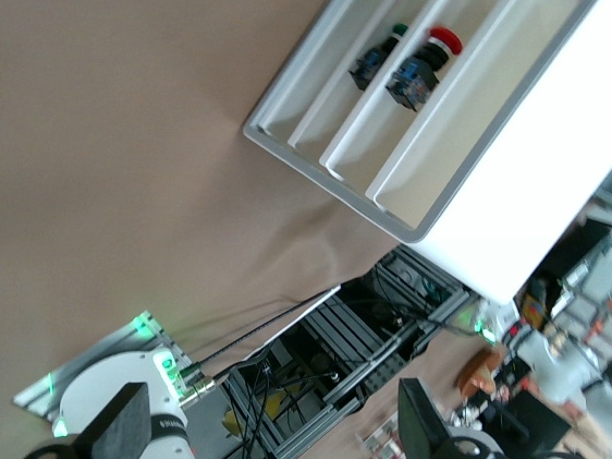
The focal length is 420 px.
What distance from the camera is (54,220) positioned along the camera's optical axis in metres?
0.454

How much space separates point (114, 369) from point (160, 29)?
1.462ft

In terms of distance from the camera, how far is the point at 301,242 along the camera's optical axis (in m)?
0.730

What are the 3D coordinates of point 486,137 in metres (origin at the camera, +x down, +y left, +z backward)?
(-0.074, -0.145, -0.340)

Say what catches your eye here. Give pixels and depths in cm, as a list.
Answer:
- round red mushroom cap (447,39): 40.8 cm

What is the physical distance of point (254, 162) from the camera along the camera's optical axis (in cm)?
57.7

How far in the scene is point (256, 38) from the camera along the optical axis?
0.484 meters

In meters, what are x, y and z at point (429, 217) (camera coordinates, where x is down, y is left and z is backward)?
(-0.010, -0.102, -0.350)

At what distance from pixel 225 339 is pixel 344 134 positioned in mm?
472

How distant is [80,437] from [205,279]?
52.9cm

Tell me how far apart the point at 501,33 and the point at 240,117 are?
0.984 ft

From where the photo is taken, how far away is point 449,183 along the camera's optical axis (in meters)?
0.347

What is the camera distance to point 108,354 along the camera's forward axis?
0.598 m

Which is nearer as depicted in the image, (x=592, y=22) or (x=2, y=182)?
(x=592, y=22)

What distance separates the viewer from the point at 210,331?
2.329 ft

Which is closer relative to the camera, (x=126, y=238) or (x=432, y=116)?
(x=432, y=116)

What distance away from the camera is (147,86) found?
439mm

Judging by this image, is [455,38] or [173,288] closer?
[455,38]
